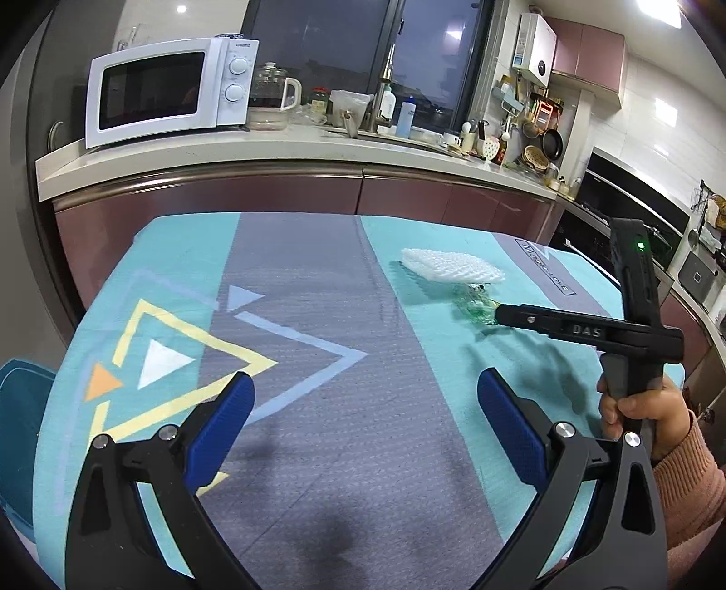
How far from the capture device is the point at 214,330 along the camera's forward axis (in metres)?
0.19

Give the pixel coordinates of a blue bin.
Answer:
(21, 436)

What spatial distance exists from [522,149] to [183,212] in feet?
7.24

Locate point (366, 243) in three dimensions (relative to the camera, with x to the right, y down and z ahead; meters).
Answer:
(0.001, -0.061, 0.344)

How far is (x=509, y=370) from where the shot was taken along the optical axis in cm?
21.9

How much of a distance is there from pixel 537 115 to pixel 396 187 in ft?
5.85

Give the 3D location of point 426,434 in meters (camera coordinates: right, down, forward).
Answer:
(0.039, 0.090, 0.160)

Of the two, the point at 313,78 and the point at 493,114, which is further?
the point at 493,114

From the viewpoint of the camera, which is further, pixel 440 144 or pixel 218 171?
pixel 440 144

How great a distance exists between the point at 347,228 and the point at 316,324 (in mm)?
182

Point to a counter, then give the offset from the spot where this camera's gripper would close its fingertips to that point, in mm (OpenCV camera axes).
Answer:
(294, 149), offset (-143, -327, 370)

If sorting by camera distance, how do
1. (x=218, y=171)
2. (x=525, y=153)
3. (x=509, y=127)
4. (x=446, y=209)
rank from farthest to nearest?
(x=525, y=153) → (x=509, y=127) → (x=446, y=209) → (x=218, y=171)

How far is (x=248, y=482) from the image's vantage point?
11.3cm

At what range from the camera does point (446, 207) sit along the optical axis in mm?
846

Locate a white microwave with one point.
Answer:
(167, 91)

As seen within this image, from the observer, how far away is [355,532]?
0.10 meters

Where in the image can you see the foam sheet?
[451, 267]

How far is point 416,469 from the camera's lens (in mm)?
139

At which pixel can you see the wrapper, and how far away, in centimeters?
(476, 308), 27.3 centimeters

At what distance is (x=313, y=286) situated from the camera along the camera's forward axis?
0.26 meters

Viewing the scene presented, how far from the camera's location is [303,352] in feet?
0.64

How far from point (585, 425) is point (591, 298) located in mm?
328
